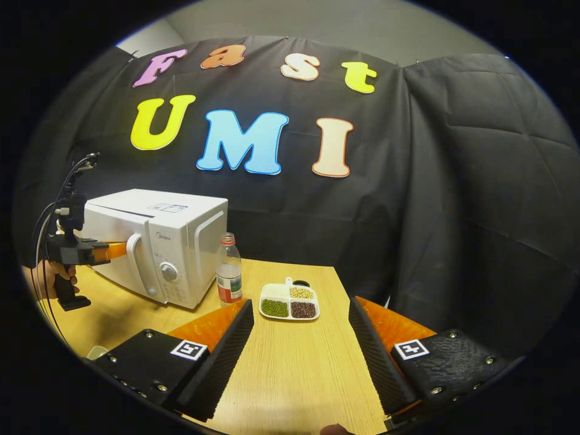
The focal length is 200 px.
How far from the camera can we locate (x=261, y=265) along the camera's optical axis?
0.71 metres

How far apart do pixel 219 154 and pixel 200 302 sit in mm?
619

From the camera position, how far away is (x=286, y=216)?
782mm

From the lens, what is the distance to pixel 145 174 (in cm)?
70.1

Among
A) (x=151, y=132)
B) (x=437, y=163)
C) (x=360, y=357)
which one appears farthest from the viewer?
(x=151, y=132)

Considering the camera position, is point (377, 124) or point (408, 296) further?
point (377, 124)

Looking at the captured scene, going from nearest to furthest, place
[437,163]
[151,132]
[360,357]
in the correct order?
[360,357], [437,163], [151,132]

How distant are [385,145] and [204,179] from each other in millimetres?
789

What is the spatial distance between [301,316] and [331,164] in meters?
0.64

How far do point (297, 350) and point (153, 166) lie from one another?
3.091ft

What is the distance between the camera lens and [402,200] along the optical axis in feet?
2.28

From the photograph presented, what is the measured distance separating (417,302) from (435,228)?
0.33 metres

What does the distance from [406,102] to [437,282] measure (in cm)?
88.5

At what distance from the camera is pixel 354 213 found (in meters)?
0.80

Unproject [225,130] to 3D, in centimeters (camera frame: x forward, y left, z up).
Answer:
(70.3, 27.1, 41.0)

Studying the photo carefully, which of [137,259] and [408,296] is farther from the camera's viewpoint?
[408,296]

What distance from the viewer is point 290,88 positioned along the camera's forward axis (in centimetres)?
68.8

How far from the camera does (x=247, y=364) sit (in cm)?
26.1

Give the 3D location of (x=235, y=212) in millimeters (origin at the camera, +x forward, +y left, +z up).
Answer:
(767, 222, 24)

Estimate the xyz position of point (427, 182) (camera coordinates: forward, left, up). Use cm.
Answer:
(55.4, -48.2, 14.6)

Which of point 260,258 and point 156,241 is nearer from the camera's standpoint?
point 156,241

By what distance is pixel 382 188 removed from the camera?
2.436ft

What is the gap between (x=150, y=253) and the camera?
32.6 centimetres
